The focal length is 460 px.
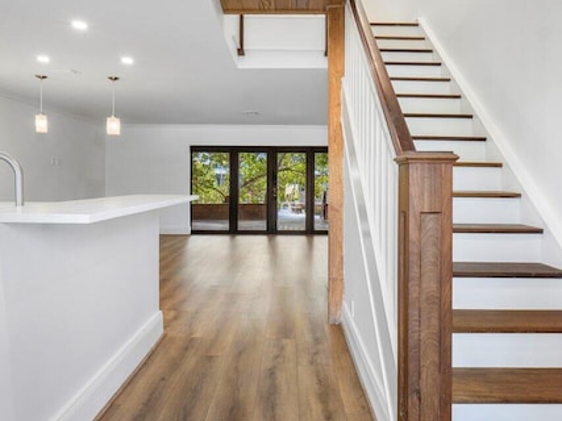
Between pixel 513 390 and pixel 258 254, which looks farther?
pixel 258 254

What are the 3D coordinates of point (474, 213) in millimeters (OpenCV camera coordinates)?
(1115, 19, 2591)

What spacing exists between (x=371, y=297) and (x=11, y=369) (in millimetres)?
1501

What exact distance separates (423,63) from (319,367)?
264 centimetres

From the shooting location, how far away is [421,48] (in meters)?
4.15

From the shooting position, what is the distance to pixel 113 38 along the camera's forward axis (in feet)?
13.4

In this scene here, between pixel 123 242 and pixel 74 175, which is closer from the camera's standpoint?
pixel 123 242

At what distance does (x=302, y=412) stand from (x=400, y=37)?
11.5 ft

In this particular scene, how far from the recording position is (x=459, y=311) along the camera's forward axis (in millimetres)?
2067

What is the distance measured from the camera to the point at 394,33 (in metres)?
4.56

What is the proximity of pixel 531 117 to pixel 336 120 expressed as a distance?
1443 millimetres

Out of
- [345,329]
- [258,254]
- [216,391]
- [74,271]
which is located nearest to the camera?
[74,271]

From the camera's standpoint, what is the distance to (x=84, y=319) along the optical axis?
210cm

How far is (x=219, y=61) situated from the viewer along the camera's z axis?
4693 mm

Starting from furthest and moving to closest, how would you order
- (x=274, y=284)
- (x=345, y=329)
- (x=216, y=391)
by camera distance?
(x=274, y=284)
(x=345, y=329)
(x=216, y=391)

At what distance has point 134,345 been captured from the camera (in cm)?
267

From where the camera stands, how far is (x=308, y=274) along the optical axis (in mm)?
5376

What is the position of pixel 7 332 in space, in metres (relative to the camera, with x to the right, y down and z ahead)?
(-0.89, 0.40, 1.52)

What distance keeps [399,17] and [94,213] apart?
494 cm

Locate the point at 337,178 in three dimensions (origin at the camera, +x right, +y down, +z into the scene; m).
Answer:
(0.44, -0.25, 3.55)

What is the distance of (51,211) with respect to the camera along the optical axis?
164cm

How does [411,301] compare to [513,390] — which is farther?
[513,390]

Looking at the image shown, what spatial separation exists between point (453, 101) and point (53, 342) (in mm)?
3030
